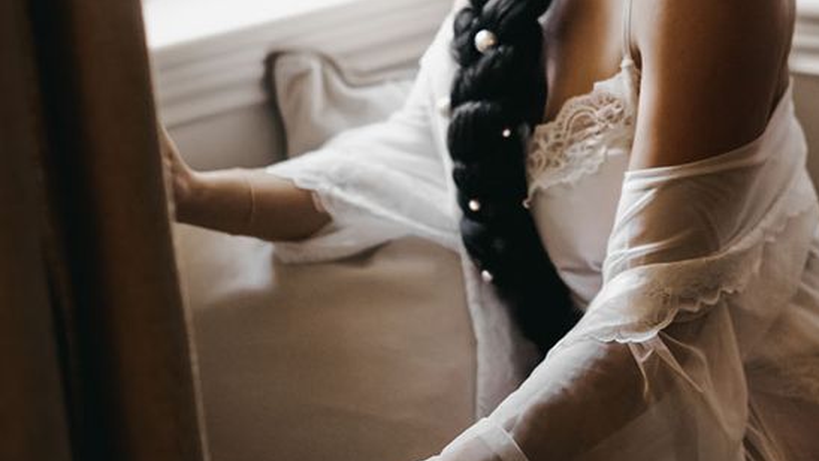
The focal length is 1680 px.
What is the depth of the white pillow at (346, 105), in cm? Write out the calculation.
Endpoints: (266, 83), (411, 83)
Actual size ~ 16.8 cm
Size in pixels = 411 - 266 = 145 px
Distance from the camera = focal length * actual size / size in pixels = 1680 * 16.8 / 145 = 194.6 cm
